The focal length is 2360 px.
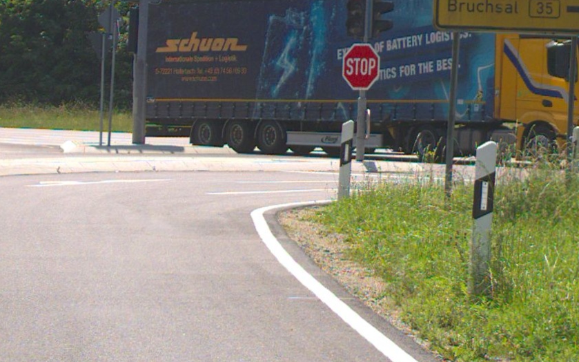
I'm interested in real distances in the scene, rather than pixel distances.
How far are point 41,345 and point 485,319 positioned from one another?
2.94m

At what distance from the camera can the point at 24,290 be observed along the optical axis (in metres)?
15.4

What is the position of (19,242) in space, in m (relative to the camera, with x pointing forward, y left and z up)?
(19.21, 2.19, -0.49)

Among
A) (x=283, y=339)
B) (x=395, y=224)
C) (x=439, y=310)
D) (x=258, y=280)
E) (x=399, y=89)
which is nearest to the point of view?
(x=283, y=339)

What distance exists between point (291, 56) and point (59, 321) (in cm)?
4530

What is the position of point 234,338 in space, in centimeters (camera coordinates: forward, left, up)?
(1284, 30, -85)

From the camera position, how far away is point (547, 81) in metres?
51.9

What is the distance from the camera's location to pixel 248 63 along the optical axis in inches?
2362

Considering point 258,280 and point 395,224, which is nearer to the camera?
point 258,280

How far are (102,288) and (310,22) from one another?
42826mm

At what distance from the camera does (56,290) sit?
606 inches

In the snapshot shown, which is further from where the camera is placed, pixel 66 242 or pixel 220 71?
pixel 220 71

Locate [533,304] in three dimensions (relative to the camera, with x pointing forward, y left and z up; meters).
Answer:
(14.27, -1.46, -0.74)

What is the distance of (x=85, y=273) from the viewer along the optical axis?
16.7 meters

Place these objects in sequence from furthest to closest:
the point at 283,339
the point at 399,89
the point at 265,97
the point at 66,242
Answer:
the point at 265,97 > the point at 399,89 > the point at 66,242 > the point at 283,339

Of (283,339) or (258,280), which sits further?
(258,280)

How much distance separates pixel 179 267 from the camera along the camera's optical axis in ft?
57.4

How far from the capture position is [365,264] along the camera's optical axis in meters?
18.7

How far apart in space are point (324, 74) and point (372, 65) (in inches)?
456

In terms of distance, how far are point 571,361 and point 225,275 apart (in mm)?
5062

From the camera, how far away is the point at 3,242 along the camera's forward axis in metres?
19.1

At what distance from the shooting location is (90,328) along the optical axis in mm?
13197

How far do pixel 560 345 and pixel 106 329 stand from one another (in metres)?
2.52
